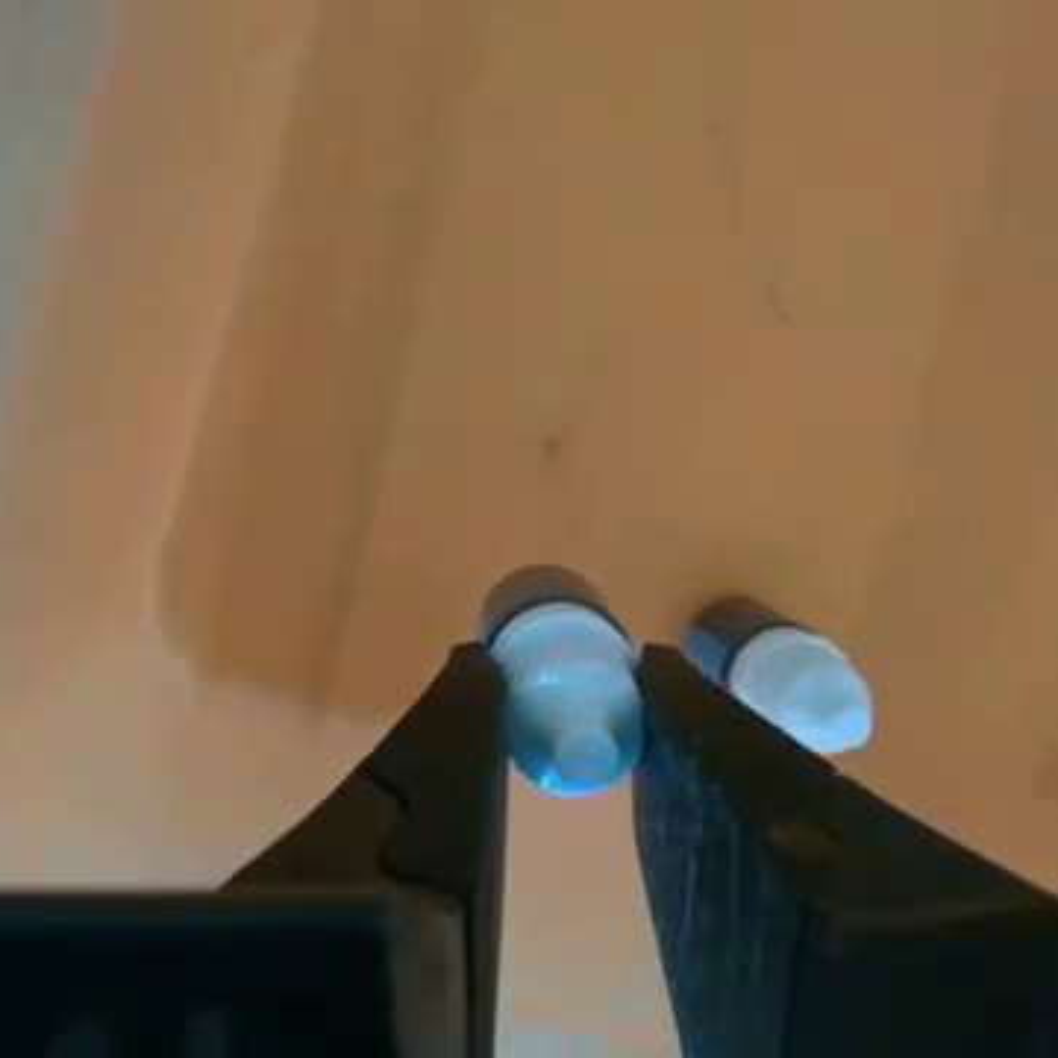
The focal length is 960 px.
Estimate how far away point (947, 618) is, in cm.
18.4
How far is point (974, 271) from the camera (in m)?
0.175
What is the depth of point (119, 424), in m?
0.165
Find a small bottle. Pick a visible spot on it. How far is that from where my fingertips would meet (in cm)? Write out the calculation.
Where the fingertips would meet: pixel (560, 691), depth ≈ 10.9 cm
Small bottle: pixel (777, 665), depth ≈ 15.2 cm
Ahead = object depth - fingertip depth = 15.2 - 10.9 = 4.3 cm
Right of the fingertips ≈ 3.9 cm
Down from the fingertips ≈ 0.3 cm
Distance = √(ahead² + right² + down²) = √(4.3² + 3.9² + 0.3²) = 5.8 cm
